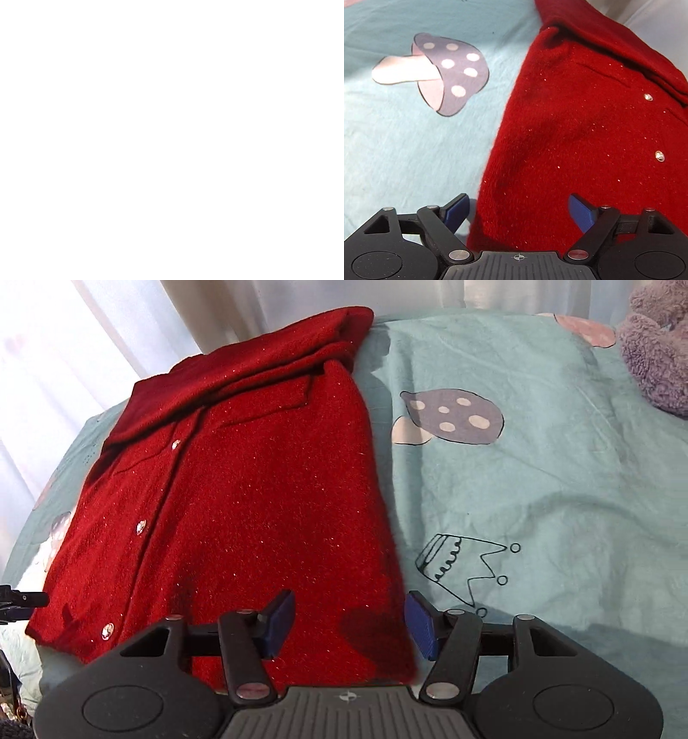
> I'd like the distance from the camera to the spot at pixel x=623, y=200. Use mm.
212
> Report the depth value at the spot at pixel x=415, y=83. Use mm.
208
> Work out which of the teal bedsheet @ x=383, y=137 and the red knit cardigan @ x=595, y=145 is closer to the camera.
teal bedsheet
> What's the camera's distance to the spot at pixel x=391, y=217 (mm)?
78
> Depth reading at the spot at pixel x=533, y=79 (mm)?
252
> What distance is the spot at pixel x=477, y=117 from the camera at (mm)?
213
